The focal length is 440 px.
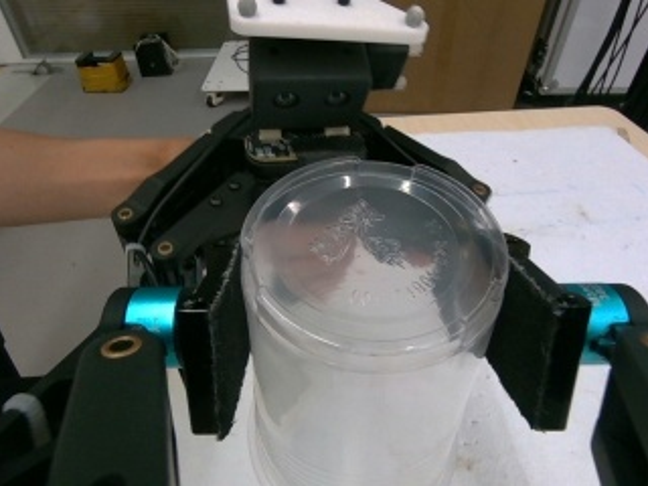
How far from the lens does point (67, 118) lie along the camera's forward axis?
1.979m

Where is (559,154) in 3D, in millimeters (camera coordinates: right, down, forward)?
(274, -102, 513)

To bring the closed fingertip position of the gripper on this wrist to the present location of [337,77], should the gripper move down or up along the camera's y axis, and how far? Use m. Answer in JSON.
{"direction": "up", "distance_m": 0.065}

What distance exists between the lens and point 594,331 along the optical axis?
7.7cm

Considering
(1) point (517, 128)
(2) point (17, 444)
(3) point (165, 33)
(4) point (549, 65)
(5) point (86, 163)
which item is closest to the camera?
(2) point (17, 444)

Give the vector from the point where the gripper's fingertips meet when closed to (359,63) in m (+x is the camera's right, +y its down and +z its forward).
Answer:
(0.006, -0.070, 0.045)

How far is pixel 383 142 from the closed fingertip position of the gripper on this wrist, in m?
0.086

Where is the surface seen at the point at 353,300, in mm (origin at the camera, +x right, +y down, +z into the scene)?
(5, 11, 82)

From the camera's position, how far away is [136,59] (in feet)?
7.365

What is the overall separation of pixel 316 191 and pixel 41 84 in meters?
2.757

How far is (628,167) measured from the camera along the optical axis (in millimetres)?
493

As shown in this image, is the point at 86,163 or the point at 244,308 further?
the point at 86,163

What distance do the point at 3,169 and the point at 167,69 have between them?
88.61 inches

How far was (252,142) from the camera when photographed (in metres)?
0.173

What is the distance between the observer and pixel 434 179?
0.106 metres

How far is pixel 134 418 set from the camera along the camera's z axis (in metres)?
0.053

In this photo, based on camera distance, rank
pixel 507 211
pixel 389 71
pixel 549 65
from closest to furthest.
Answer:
pixel 389 71
pixel 507 211
pixel 549 65

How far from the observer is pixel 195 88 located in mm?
2211

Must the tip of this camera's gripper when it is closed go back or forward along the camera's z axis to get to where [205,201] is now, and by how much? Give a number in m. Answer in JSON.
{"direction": "forward", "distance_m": 0.048}

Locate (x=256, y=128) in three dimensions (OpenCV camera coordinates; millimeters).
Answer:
(-27, -46, 176)

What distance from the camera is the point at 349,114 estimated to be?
6.78 inches

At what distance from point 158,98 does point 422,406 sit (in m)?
2.319

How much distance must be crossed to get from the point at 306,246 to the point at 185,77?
2.499 metres

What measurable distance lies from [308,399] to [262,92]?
112 millimetres

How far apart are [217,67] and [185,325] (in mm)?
2379

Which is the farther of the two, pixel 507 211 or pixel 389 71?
pixel 507 211

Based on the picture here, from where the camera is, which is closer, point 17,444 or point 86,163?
point 17,444
